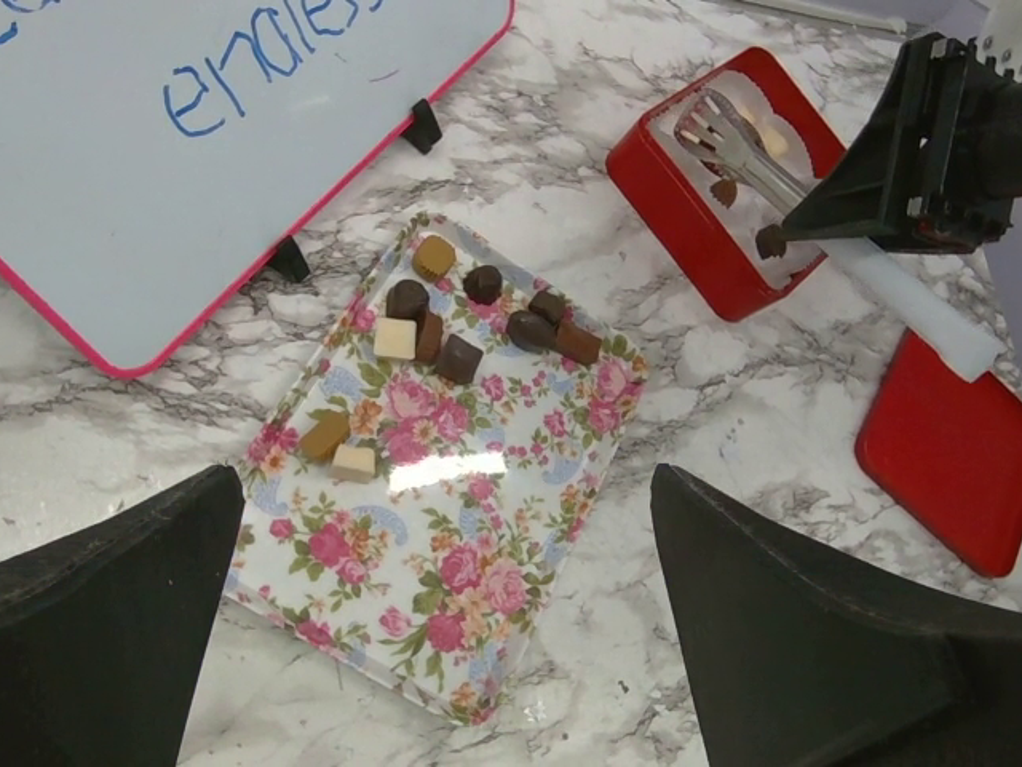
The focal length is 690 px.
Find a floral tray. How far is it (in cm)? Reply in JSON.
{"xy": [403, 566], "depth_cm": 44.1}
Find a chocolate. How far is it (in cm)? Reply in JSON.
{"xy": [459, 358], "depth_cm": 46.8}
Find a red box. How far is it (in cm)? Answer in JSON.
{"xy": [684, 224], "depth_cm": 55.6}
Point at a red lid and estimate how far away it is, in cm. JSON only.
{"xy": [952, 435], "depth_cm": 63.9}
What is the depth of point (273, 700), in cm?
39.9
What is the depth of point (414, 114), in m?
0.497
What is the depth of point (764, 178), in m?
0.474
